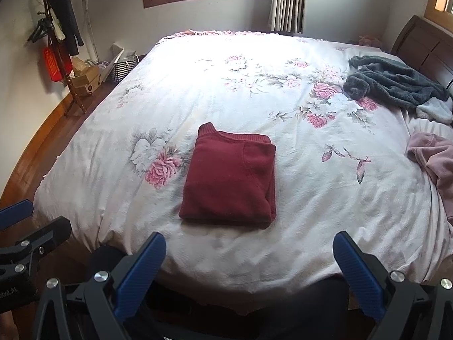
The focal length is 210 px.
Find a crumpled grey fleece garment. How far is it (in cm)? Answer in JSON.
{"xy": [396, 84], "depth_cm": 78.3}
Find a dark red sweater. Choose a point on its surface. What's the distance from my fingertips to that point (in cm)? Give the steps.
Where the fingertips would meet: pixel (252, 234), depth ≈ 12.9 cm
Dark red sweater: pixel (231, 179), depth ≈ 51.9 cm
Forward = object depth - fingertip depth = 51.9 - 12.9 = 39.0 cm
Right of the fingertips ≈ -5.1 cm
Down from the fingertips ≈ -3.1 cm
Total distance = sqrt(forward^2 + right^2 + down^2) = sqrt(39.0^2 + (-5.1)^2 + (-3.1)^2) = 39.5 cm
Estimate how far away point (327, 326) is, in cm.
30.8
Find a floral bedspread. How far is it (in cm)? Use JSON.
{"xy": [316, 193], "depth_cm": 54.7}
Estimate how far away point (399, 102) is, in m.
0.76
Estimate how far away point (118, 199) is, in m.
0.51
